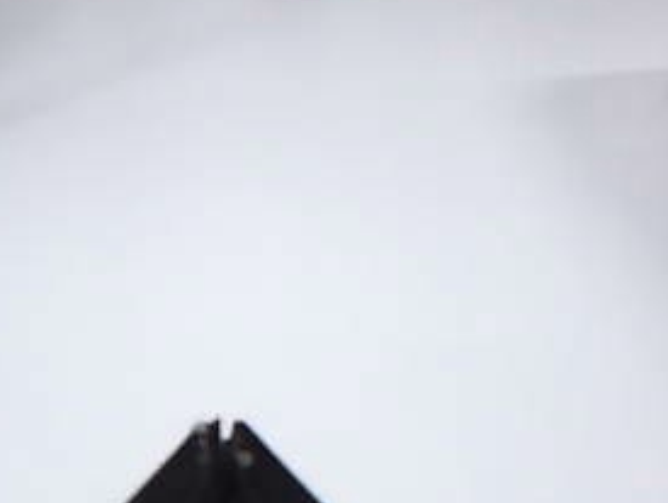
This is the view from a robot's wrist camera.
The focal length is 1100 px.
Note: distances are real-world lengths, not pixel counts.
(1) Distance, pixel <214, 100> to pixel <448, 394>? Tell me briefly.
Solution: Between pixel <214, 100> and pixel <448, 394>, the distance is 192 millimetres.
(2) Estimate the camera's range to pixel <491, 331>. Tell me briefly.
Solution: In camera coordinates, pixel <491, 331> has a depth of 320 millimetres.
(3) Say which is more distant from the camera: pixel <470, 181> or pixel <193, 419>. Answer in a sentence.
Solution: Of the two, pixel <470, 181> and pixel <193, 419>, the farther is pixel <470, 181>.
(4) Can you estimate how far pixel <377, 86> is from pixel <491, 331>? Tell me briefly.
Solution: The 3D distance between pixel <491, 331> and pixel <377, 86> comes to 165 millimetres.
